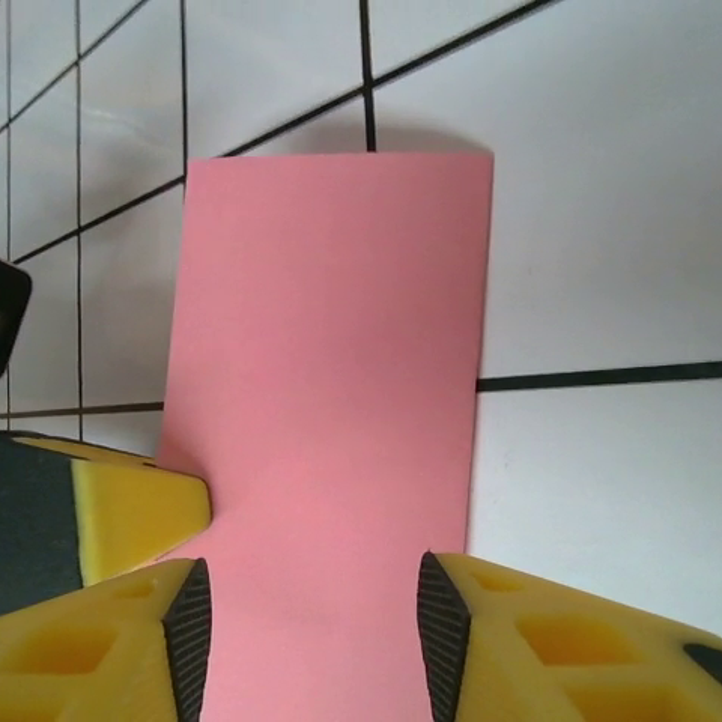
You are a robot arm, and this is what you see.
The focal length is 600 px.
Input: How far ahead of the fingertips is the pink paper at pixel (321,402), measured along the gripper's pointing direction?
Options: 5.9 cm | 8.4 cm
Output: 8.4 cm
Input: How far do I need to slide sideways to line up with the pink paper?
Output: 0.3 cm to the right
